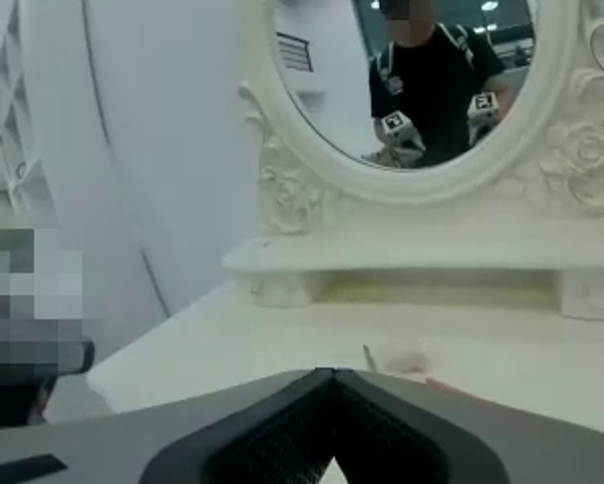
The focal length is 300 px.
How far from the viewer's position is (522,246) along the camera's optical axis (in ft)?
1.065

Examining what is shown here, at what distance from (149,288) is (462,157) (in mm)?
1146

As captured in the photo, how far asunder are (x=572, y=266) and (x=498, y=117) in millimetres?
229

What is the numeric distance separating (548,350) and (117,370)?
63.1 centimetres

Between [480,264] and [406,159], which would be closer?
[480,264]

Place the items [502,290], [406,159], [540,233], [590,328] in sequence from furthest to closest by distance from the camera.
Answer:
[406,159] > [502,290] > [540,233] > [590,328]

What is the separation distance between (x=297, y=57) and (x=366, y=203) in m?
0.304

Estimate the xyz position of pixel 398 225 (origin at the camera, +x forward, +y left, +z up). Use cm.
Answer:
(48.7, -16.0, 2.6)

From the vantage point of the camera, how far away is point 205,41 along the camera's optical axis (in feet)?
2.059

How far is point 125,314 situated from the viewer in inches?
41.03

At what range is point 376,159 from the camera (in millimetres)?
501

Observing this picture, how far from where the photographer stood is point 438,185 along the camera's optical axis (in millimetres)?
422

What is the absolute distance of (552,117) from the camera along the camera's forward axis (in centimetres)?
29.7

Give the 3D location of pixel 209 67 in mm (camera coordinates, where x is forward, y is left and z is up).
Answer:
(648, 229, 409)

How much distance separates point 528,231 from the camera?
35.4 centimetres

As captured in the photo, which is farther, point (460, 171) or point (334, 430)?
point (460, 171)

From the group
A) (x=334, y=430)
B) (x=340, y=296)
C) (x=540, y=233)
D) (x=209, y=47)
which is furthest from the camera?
(x=209, y=47)

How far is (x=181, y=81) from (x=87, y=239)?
62.6 centimetres

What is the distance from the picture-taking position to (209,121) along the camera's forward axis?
2.322ft

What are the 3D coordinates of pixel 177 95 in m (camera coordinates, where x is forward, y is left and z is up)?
(0.740, 0.341, 0.384)

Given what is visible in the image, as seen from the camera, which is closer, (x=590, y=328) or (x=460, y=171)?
(x=590, y=328)

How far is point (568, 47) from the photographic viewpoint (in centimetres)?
24.8

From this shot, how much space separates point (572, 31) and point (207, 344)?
70.8 centimetres
